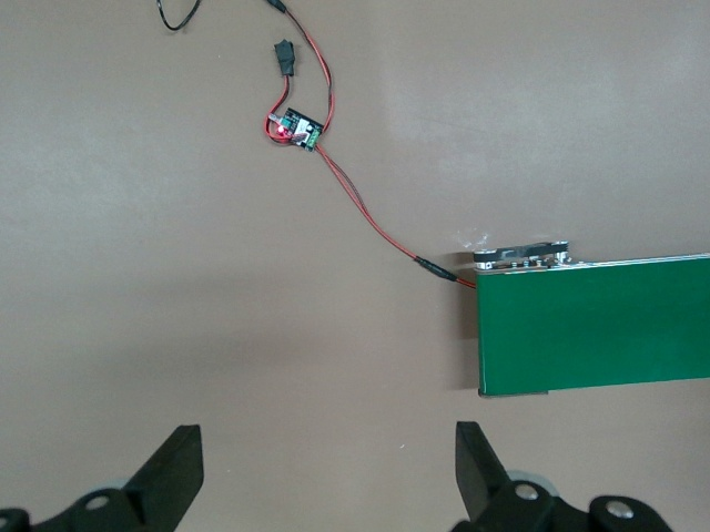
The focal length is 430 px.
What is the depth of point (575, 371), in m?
0.509
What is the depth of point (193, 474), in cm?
14.4
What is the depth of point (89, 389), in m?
0.589
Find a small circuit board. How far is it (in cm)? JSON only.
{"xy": [296, 124], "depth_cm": 52.1}
